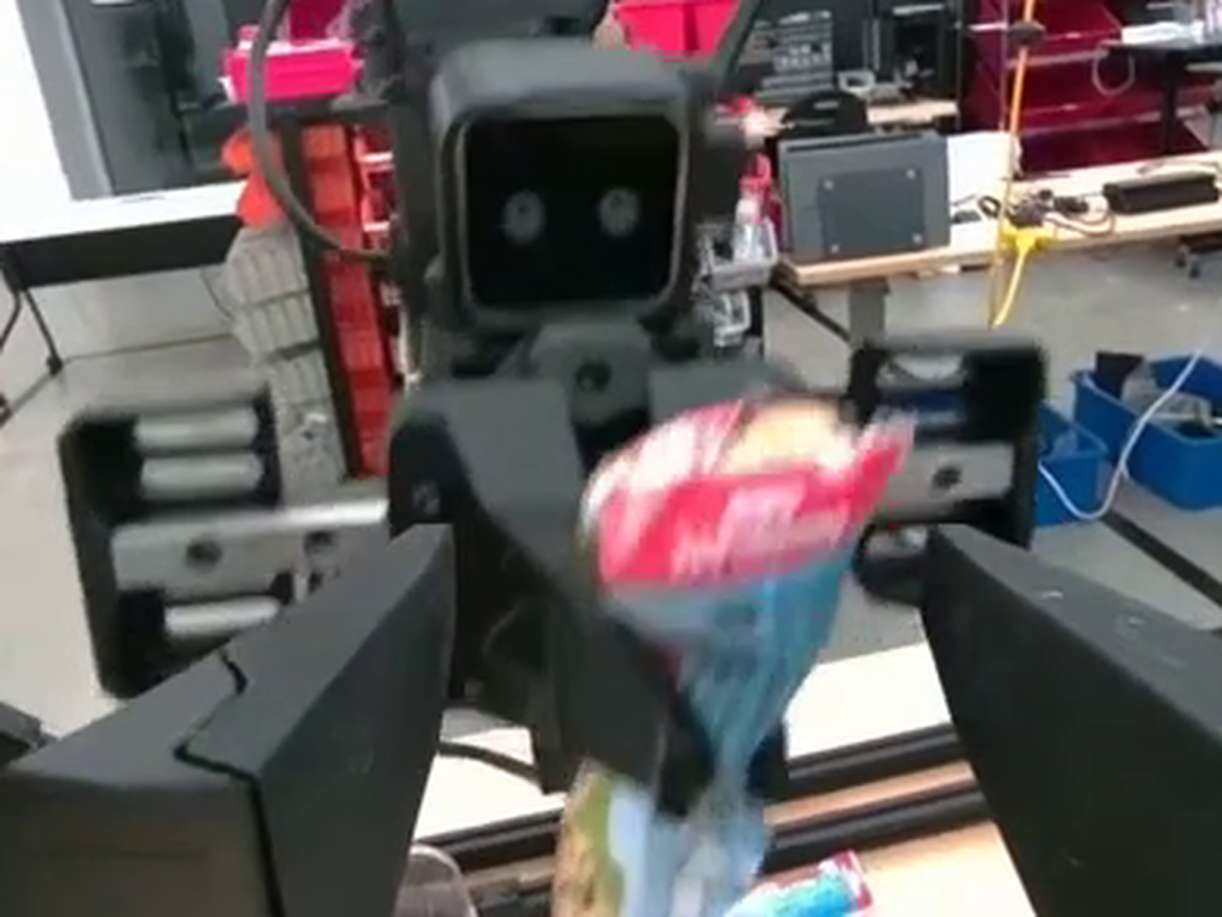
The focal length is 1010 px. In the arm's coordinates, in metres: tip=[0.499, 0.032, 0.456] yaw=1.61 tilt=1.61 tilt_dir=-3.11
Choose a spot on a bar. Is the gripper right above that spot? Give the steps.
Bar: at (731, 528)
Going straight down, the gripper lands at: (690, 562)
Error right in the image ~ 0.005 m
Error up in the image ~ -0.002 m
Image right, in the arm's axes = (cos(yaw), sin(yaw)) = (cos(1.61), sin(1.61)) = (-0.039, 0.999)
Image up, in the arm's axes = (-sin(yaw), cos(yaw)) = (-0.999, -0.039)
Move = error right * image right + error up * image up = 0.005 * (-0.039, 0.999) + (-0.002) * (-0.999, -0.039) = (0.002, 0.005) m
New position = tip + move = (0.499, 0.032) + (0.002, 0.005) = (0.501, 0.037) m
Length of the move = sqrt(0.002**2 + 0.005**2) = 0.005 m
Lined up (within 0.02 m)? 0.005 < 0.02, so yes
